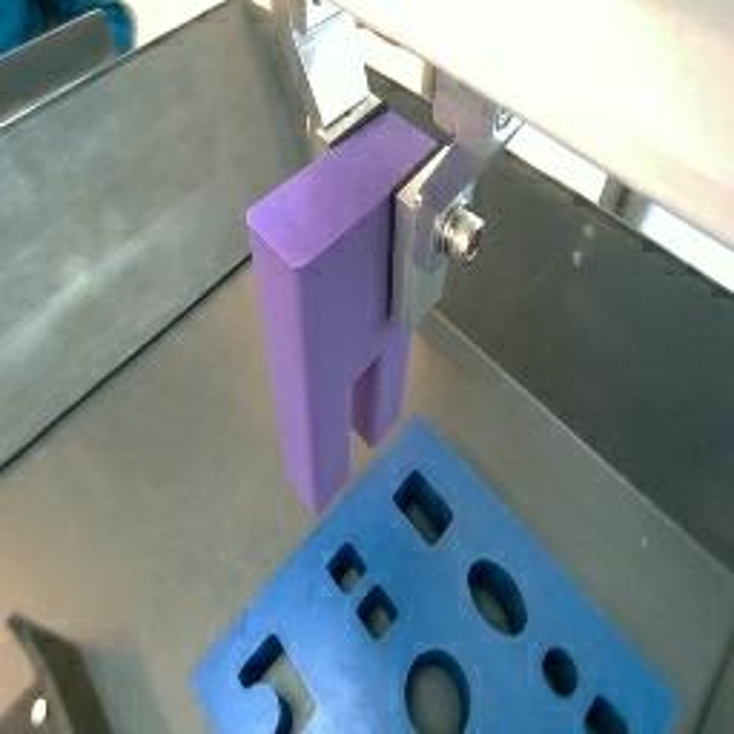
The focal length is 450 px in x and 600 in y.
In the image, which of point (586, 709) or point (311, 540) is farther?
point (311, 540)

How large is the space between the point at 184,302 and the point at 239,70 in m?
0.216

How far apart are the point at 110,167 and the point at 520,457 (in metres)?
0.463

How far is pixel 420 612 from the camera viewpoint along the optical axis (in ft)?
1.037

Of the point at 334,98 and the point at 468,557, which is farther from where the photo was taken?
the point at 468,557

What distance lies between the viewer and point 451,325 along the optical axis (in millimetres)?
492

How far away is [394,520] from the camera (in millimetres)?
347

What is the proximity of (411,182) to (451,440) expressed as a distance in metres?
0.332

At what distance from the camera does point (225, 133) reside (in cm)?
52.4

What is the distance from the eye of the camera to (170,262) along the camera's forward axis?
19.84 inches

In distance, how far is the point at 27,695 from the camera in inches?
13.74

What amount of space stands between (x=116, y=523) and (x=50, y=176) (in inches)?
10.11

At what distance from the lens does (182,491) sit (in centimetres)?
42.1

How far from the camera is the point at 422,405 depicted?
17.66 inches

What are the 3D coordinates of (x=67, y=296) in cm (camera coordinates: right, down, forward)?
(-29.5, -5.3, 44.9)

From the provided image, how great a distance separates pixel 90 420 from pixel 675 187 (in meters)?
0.519

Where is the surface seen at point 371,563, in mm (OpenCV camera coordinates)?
(9, 110, 333)

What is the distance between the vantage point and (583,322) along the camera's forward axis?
0.385 metres

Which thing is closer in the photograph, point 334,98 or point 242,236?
point 334,98

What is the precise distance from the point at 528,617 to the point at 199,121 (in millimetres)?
493

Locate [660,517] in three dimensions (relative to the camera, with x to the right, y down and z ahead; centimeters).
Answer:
(26.4, 9.9, 38.7)

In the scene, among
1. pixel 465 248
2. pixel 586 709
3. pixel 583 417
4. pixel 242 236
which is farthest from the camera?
pixel 242 236

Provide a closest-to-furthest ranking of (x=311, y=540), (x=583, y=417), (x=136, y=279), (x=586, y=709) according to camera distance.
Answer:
(x=586, y=709), (x=311, y=540), (x=583, y=417), (x=136, y=279)
